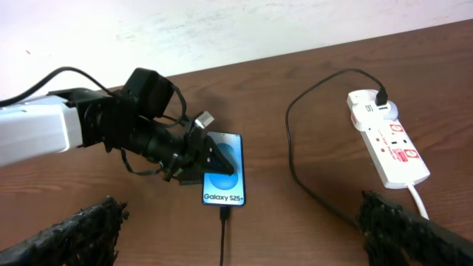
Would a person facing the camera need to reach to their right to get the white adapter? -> no
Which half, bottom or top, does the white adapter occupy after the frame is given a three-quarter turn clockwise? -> top
